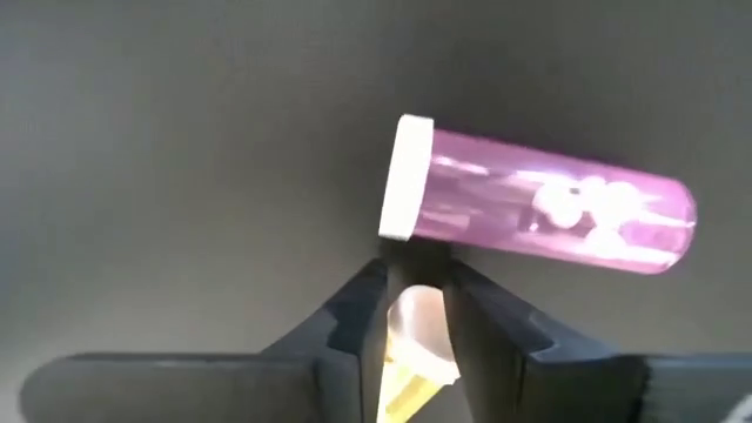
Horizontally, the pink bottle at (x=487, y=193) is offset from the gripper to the right.
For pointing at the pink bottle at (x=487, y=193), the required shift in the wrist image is up.
